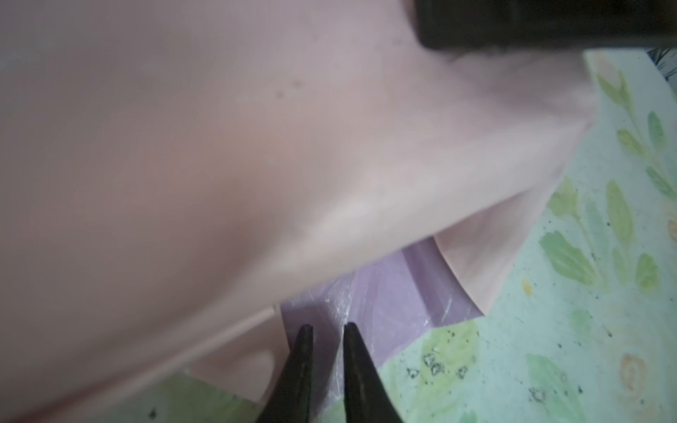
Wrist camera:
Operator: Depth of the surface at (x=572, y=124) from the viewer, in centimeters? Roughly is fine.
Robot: 6 cm
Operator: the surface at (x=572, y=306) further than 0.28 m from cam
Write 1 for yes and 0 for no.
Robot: 0
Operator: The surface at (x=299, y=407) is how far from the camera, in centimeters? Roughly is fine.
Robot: 6 cm
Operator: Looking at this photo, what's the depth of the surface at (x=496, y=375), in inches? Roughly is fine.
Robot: 5 in
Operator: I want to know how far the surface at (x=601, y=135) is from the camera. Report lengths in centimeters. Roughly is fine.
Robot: 21 cm
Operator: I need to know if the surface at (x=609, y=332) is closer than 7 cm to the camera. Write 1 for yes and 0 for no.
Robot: 0
